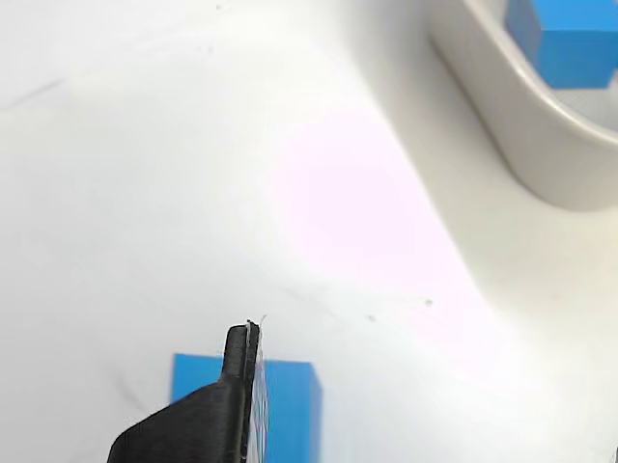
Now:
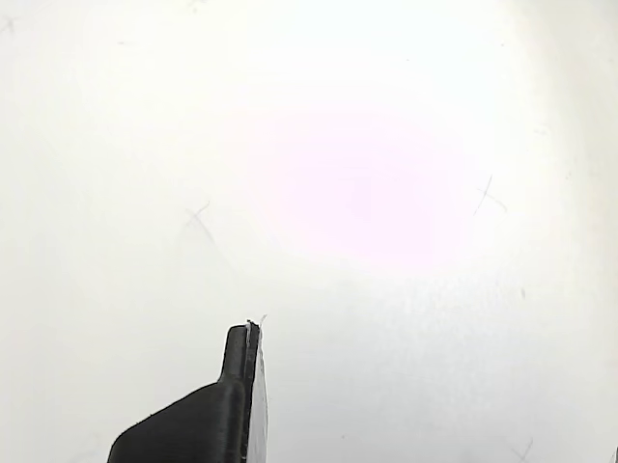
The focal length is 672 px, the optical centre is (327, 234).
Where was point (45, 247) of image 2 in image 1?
out of view
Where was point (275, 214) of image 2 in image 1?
out of view
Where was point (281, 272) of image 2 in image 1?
out of view
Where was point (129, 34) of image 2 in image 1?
out of view
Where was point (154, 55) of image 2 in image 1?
out of view
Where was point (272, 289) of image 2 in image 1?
out of view
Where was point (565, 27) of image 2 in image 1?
out of view
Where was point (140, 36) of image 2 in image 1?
out of view
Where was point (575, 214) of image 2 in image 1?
out of view
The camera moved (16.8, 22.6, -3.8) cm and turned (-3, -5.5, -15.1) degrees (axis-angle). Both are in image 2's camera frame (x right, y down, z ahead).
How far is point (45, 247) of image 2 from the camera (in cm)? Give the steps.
Match in image 1: out of view, so can't triangulate
Depth ≈ 22.7 cm
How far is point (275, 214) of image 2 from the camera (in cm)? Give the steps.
Match in image 1: out of view, so can't triangulate
Depth ≈ 23.2 cm
